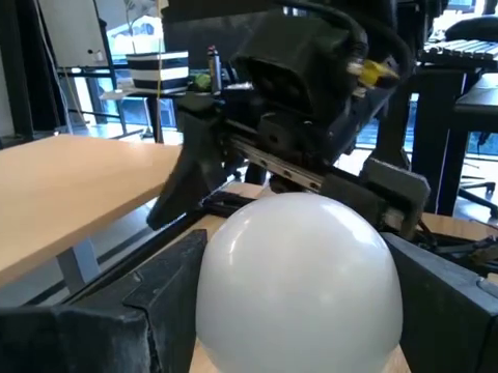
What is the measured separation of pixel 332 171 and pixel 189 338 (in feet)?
0.477

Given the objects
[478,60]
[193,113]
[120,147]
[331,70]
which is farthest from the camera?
[120,147]

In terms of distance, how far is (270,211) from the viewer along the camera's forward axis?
0.091m

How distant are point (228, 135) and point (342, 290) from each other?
0.566 feet

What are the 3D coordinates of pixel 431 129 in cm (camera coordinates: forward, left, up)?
(53.7, -29.5, 9.2)

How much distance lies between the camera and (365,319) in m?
0.077

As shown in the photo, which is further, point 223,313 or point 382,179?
point 382,179

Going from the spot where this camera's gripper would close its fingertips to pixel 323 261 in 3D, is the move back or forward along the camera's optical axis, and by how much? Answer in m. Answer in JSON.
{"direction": "back", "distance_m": 0.029}

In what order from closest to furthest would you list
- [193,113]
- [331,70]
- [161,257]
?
[161,257], [331,70], [193,113]

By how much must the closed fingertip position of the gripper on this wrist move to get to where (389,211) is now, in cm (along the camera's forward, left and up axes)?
(6.9, -6.3, 0.7)

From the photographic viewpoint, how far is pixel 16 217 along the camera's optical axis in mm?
576

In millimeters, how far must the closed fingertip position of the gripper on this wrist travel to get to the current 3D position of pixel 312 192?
114

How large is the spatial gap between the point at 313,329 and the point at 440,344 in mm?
28

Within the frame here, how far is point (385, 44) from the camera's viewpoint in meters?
0.203

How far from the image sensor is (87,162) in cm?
80.5

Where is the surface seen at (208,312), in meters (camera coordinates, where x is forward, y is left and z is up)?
(0.085, 0.010, -0.032)

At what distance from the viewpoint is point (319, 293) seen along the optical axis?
0.077 metres

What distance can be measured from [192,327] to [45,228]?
54.3cm

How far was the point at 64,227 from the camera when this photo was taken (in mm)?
536

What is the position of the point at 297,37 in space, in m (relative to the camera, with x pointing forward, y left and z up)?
(0.168, -0.024, 0.075)

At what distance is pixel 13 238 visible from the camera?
0.513 m

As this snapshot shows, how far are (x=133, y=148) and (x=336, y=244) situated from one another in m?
0.875

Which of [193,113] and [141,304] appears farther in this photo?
[193,113]

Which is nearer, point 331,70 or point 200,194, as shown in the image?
point 331,70

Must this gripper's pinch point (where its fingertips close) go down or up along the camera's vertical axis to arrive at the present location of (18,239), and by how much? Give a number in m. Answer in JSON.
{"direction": "down", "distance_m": 0.061}

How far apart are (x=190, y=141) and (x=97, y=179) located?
558 millimetres

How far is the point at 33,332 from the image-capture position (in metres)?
0.036
